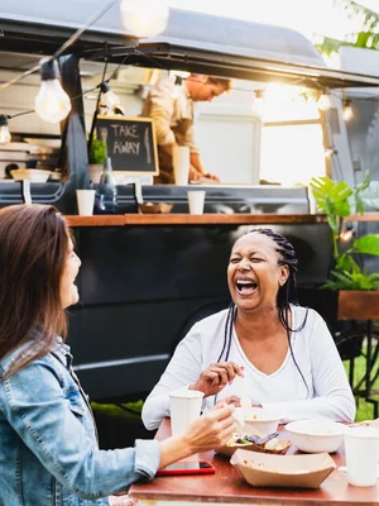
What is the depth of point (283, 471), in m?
2.553
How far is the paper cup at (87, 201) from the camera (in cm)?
568.8
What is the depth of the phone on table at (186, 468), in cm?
265.9
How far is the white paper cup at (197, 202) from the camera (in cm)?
626.6
